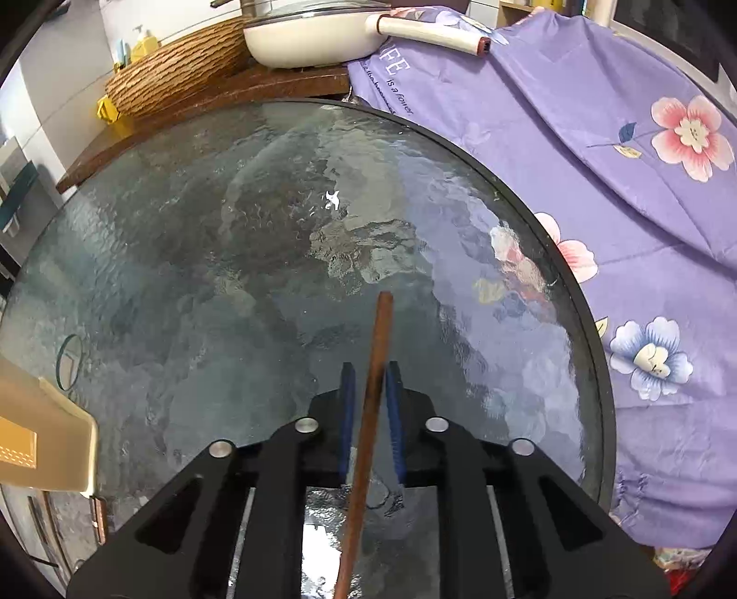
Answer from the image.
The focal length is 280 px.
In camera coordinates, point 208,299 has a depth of 16 centimeters.
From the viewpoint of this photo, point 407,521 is 10 centimeters away.
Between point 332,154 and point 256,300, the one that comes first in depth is point 256,300.
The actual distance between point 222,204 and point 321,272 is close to 11 centimeters.
